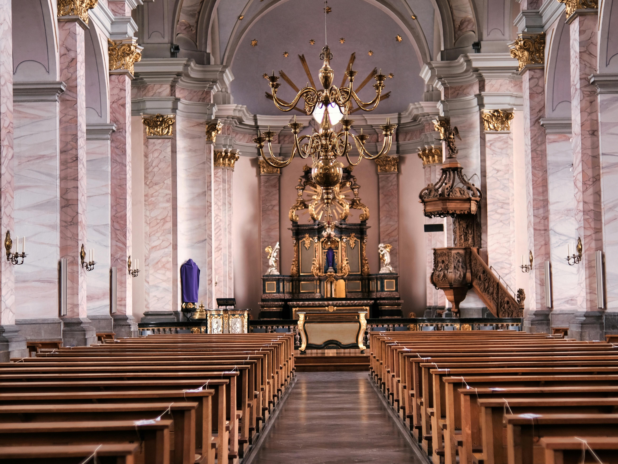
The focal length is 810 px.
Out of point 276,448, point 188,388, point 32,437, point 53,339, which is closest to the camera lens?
point 32,437

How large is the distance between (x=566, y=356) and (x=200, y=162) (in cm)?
1365

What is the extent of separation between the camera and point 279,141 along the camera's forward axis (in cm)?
2872

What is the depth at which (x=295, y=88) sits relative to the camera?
1085 inches

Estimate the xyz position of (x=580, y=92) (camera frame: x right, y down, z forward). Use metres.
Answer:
(4.00, -2.06, 11.81)

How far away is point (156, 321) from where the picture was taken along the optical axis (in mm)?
17236

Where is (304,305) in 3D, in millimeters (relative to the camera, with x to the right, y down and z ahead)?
(-142, 2276, 24994)

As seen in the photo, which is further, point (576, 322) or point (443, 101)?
point (443, 101)

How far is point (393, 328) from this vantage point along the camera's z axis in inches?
692

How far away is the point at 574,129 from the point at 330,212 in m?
15.0

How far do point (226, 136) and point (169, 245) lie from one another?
25.1 feet

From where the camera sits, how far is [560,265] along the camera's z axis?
1423cm

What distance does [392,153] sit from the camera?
91.3ft

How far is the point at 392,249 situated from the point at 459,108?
873 cm

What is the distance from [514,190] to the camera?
18225mm

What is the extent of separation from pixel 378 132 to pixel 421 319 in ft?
40.7

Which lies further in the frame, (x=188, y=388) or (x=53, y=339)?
(x=53, y=339)

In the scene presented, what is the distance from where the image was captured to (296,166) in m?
28.4

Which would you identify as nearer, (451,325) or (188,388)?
(188,388)

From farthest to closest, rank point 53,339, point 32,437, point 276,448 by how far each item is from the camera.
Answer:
point 53,339 → point 276,448 → point 32,437

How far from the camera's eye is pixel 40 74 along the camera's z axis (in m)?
11.7

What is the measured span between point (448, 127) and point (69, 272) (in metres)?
10.9

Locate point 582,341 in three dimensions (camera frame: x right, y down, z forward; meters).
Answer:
(3.11, 1.24, 9.10)
